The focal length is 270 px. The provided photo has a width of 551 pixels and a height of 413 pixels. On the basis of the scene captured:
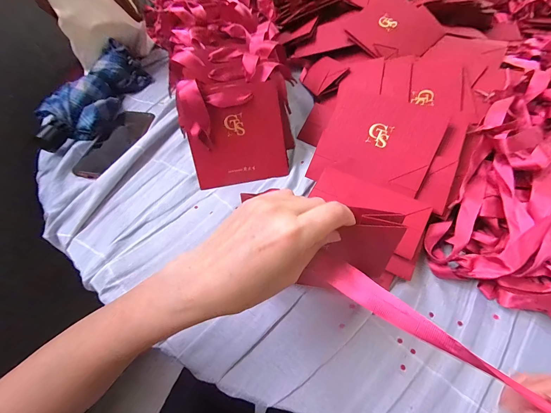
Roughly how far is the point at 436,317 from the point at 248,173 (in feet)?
1.010

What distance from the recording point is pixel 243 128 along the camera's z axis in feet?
1.302

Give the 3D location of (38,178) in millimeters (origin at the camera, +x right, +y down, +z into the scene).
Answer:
(-392, -46, 442)

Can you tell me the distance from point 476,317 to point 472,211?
0.393 ft

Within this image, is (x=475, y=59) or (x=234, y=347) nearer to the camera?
(x=234, y=347)

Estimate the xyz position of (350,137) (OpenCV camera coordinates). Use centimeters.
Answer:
(10.0, -9.3, 35.9)

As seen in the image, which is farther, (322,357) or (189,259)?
(322,357)

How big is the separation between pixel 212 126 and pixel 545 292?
0.436 metres

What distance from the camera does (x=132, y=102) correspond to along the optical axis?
55.9cm

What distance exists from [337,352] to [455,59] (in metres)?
0.473

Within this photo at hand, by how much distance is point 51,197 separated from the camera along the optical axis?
41.6 cm

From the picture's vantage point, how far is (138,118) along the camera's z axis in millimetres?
735

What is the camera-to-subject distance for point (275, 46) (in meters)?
0.406

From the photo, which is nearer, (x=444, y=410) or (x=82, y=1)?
(x=444, y=410)

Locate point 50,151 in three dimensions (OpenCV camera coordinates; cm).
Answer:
(-38.7, -9.5, 45.9)

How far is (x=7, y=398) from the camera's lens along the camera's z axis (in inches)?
8.03

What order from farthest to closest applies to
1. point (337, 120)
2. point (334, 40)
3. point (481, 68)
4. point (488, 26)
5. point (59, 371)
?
point (488, 26), point (334, 40), point (481, 68), point (337, 120), point (59, 371)

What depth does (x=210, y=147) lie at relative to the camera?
1.308 ft

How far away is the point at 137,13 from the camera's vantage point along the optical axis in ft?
1.819

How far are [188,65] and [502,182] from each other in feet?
1.472

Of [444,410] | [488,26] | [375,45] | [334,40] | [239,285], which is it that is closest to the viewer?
[239,285]

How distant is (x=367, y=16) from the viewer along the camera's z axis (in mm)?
508

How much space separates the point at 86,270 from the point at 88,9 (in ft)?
1.626
